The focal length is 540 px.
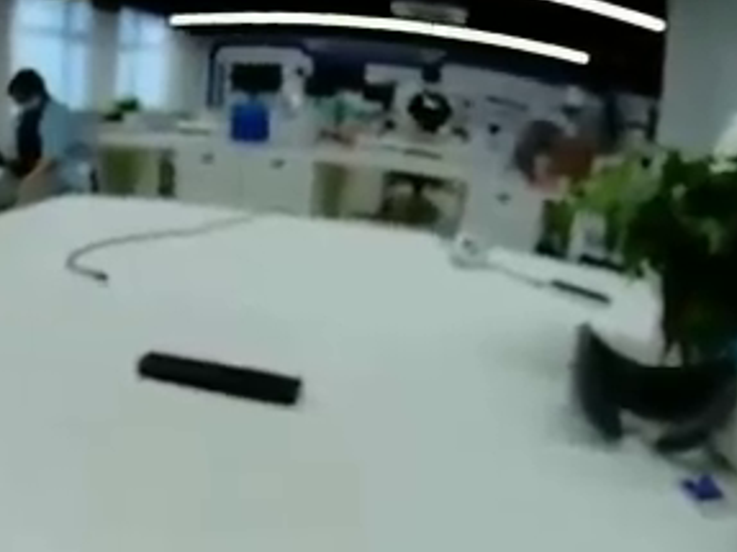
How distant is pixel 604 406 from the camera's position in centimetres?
45.1

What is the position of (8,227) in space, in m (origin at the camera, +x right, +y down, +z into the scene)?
(-0.698, -0.113, 0.897)

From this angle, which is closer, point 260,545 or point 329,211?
point 260,545

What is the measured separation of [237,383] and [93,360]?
15.1 cm

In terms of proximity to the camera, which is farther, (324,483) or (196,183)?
(196,183)

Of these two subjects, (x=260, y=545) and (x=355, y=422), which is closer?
(x=260, y=545)

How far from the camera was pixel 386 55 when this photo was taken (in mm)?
4787

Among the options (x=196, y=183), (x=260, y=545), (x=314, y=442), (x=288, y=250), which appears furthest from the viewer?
(x=196, y=183)

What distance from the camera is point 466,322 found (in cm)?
68.2

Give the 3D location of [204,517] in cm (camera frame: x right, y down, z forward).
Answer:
(-9.8, 14.9, 29.9)

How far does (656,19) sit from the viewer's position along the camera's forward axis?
3.664m

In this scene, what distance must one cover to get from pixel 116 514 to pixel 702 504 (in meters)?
0.453

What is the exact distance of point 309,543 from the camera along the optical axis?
29.5cm

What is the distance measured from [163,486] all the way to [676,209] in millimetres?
537

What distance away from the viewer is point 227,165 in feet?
8.171

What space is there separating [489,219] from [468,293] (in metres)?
1.786

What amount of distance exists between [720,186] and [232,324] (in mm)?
543

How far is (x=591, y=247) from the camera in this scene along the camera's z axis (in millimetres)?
2356

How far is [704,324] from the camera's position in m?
0.463

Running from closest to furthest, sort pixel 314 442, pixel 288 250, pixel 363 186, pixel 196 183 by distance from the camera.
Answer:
pixel 314 442, pixel 288 250, pixel 196 183, pixel 363 186

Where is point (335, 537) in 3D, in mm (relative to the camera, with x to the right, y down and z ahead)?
(-16, 159, 303)

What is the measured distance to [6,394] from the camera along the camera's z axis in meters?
0.380

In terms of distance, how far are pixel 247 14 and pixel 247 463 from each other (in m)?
5.205
